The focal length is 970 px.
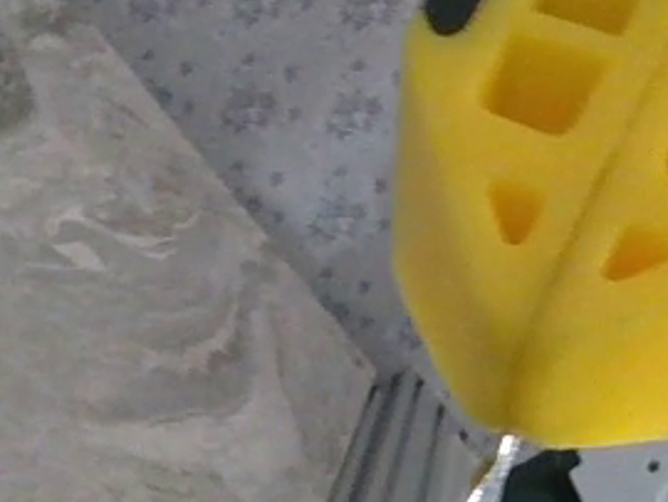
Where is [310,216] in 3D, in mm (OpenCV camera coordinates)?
(-20, -28, 803)

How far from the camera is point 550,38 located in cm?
9.8

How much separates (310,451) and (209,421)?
0.094 m

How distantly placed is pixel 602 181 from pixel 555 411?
0.022 m

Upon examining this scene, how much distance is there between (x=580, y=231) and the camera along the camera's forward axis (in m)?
0.088

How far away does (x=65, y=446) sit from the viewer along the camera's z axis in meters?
0.425

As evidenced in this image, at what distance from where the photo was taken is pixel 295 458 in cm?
58.0

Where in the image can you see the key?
[493,476]

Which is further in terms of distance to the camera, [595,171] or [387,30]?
[387,30]

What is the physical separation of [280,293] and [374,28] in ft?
0.720

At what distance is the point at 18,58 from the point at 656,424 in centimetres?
57.4

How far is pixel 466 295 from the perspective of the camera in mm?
90

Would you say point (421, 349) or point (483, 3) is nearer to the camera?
point (483, 3)

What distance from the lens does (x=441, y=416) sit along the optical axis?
2.664 ft

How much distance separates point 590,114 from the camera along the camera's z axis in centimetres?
9.3

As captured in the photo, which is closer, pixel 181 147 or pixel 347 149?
pixel 181 147

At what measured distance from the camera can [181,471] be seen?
0.482m

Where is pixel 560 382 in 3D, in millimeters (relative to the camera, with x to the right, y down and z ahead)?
(20, 12, 86)
